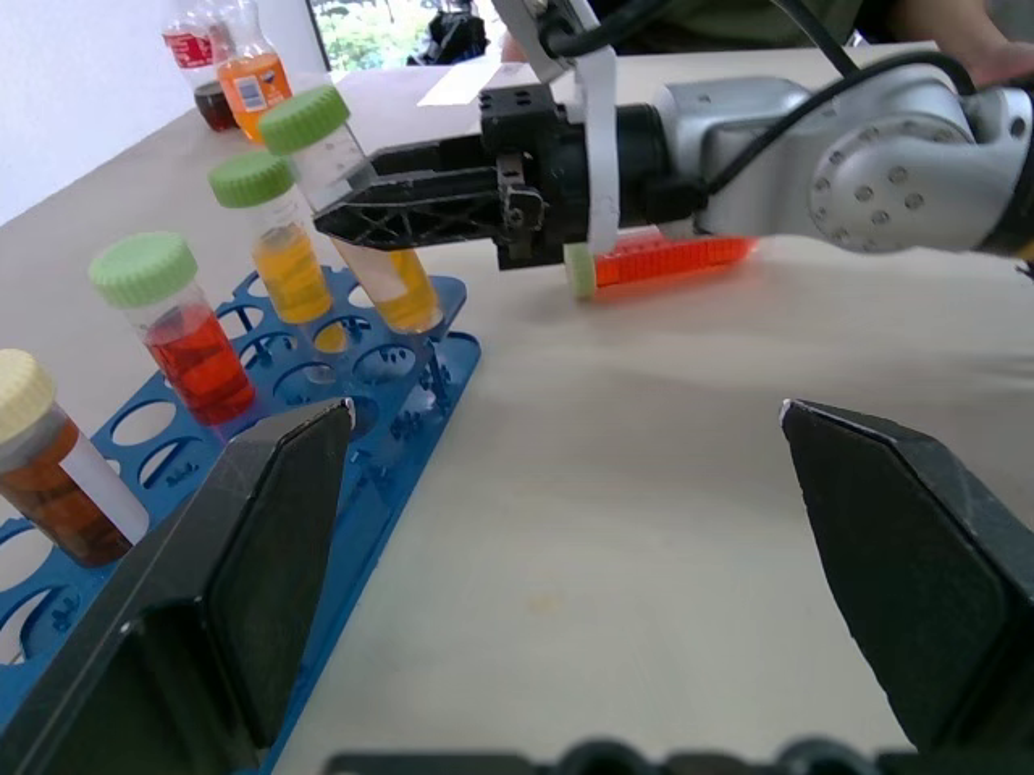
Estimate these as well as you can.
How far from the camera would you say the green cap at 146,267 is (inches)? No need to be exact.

roughly 9 in

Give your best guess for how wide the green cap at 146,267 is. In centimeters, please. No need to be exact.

roughly 3 cm

